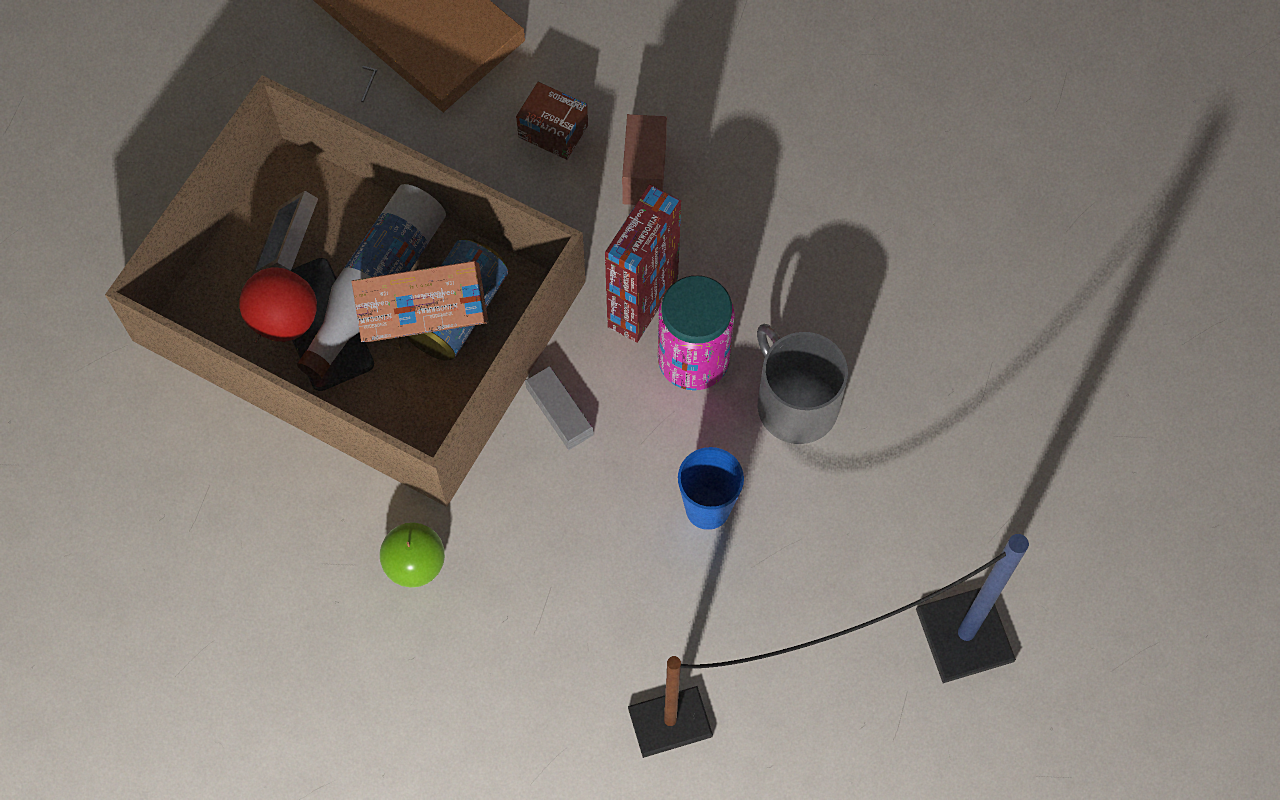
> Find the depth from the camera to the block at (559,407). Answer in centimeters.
208 cm.
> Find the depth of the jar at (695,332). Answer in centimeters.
199 cm.
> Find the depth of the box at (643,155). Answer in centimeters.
215 cm.
